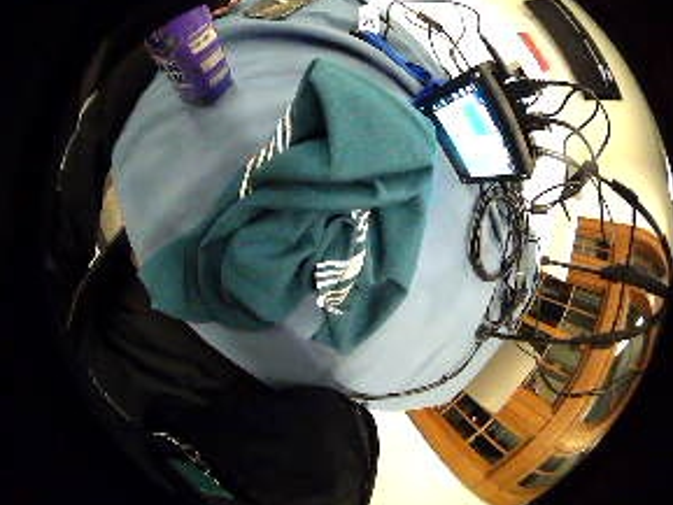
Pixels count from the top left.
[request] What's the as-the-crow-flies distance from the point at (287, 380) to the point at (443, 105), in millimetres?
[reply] Around 391 mm.
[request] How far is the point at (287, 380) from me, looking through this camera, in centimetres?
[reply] Depth: 20.9 cm.
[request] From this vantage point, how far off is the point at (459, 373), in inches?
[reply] 12.0 in.
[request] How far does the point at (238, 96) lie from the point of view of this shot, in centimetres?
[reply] Estimated at 12.0 cm.
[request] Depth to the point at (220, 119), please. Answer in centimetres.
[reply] I'd estimate 12.4 cm.
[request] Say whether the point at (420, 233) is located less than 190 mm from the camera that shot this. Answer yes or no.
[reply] yes
